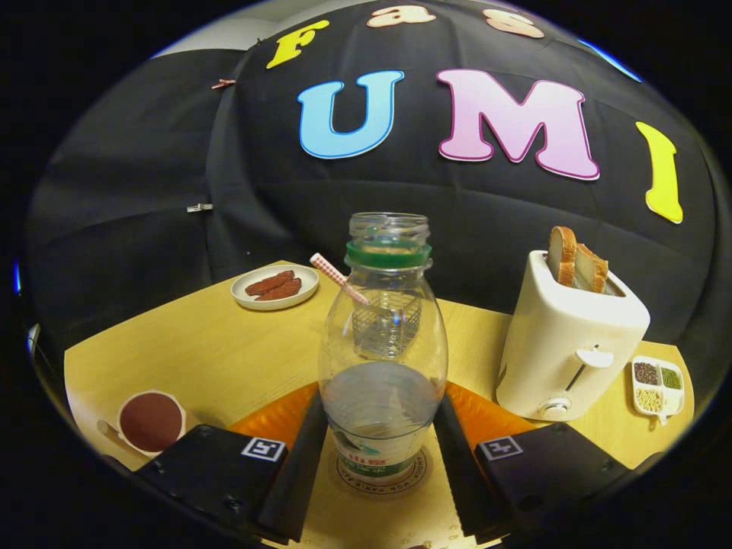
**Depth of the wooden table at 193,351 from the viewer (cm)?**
33.1 cm

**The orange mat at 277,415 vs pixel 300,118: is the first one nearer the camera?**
Yes

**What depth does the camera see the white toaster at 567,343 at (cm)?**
14.2 cm

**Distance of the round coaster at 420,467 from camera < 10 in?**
Yes

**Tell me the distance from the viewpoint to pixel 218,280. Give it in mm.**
933 mm

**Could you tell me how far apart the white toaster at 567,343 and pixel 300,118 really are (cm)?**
84.1 cm

